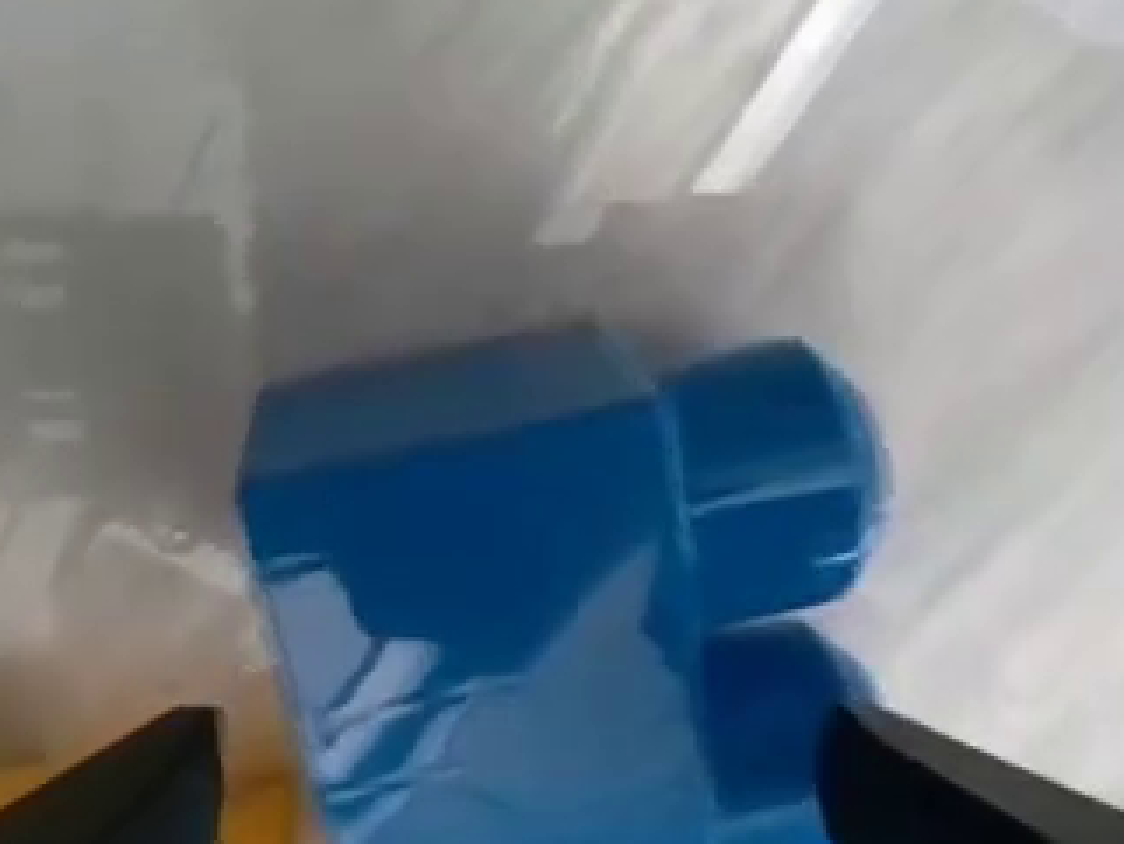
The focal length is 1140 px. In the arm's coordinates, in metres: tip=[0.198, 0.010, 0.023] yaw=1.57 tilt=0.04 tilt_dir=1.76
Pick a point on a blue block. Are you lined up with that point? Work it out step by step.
Blue block: pixel (495, 716)
Where the gripper would land: (515, 769)
Offset right in the picture ~ -0.003 m
Offset up in the picture ~ 0.009 m
Picture right, in the arm's axes = (cos(yaw), sin(yaw)) = (cos(1.57), sin(1.57)) = (0.001, 1.000)
Picture up, in the arm's axes = (-sin(yaw), cos(yaw)) = (-1.000, 0.001)
Move = offset right * picture right + offset up * picture up = -0.003 * (0.001, 1.000) + 0.009 * (-1.000, 0.001) = (-0.009, -0.003) m
Goal = tip + move = (0.198, 0.010) + (-0.009, -0.003) = (0.189, 0.007) m
Length of the move = sqrt((-0.009)**2 + (-0.003)**2) = 0.009 m
Lined up (within 0.02 m)? 0.009 < 0.02, so yes
